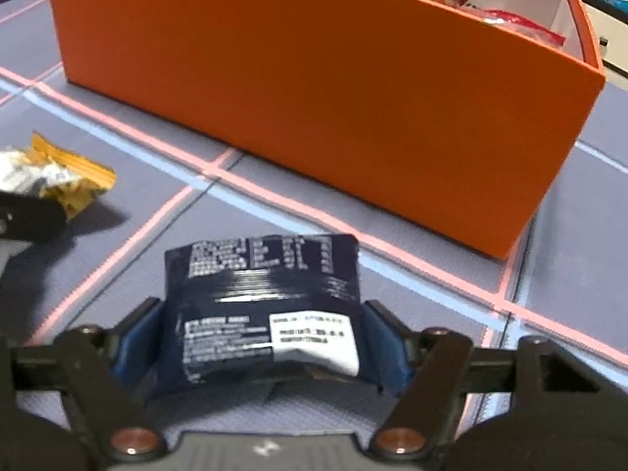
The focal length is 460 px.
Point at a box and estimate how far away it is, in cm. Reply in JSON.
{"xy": [348, 100], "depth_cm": 17.8}
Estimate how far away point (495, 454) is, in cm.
4.9
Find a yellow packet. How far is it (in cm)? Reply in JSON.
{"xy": [41, 171], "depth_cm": 17.0}
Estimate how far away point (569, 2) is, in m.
0.206
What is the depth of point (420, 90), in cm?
15.8
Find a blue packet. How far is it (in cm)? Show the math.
Pixel: (267, 305)
Opposite edges: (163, 317), (360, 306)
Apparent span = √((360 - 163)² + (317 - 306)²) = 197 px
Real span ≈ 5.5 cm
Distance = focal length × real span / apparent span = 460 × 5.5 / 197 = 12.8 cm
